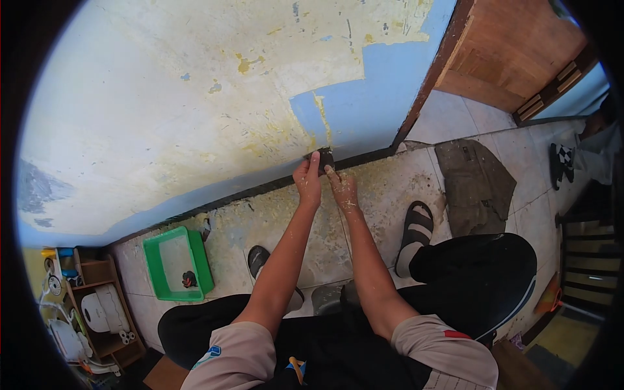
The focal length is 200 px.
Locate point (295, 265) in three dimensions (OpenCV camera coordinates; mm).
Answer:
(-61, 150, 419)

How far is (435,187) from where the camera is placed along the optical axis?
673mm

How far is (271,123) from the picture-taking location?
1.009 feet

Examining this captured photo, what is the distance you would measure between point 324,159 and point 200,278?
63.7cm

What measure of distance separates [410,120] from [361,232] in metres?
0.31

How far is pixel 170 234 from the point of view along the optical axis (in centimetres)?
64.0

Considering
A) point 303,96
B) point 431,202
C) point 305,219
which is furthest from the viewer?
point 431,202

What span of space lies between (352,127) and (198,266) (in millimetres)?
726

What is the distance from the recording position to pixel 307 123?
34.6cm

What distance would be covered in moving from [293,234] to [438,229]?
54.4cm

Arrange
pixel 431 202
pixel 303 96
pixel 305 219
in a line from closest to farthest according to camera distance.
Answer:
pixel 303 96
pixel 305 219
pixel 431 202

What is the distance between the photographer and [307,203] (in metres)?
0.47

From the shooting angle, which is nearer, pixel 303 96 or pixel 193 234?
pixel 303 96

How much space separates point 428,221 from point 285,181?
0.52 m

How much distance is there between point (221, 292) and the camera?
71.9cm

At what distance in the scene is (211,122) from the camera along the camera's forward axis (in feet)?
0.82

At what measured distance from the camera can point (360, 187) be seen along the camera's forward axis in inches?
27.61

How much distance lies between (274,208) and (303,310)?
41.0cm

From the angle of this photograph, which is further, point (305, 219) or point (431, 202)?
point (431, 202)

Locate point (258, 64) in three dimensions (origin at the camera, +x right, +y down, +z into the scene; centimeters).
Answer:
(-7.2, -14.7, 17.7)

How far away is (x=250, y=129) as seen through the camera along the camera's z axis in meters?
0.31

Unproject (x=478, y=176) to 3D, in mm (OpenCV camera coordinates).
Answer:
(632, -82, 632)
